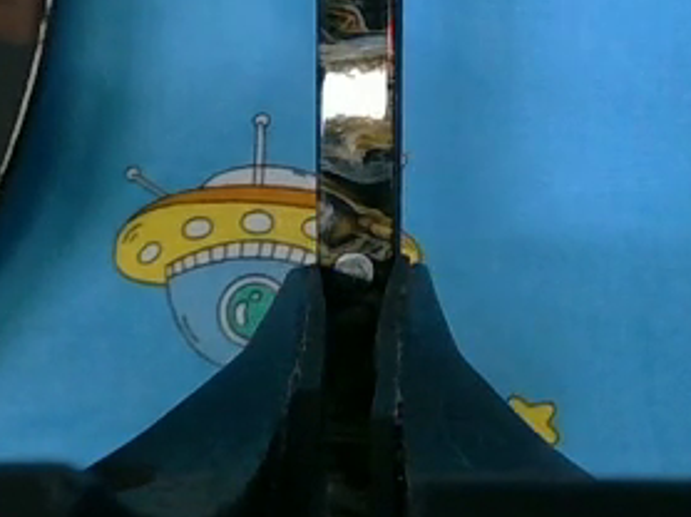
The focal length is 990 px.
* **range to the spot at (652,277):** 17.9 centimetres
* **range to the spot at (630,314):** 18.1 centimetres
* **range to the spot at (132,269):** 19.3 centimetres
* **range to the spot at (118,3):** 18.6 centimetres
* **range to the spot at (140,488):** 7.1 centimetres
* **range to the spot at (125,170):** 19.1 centimetres
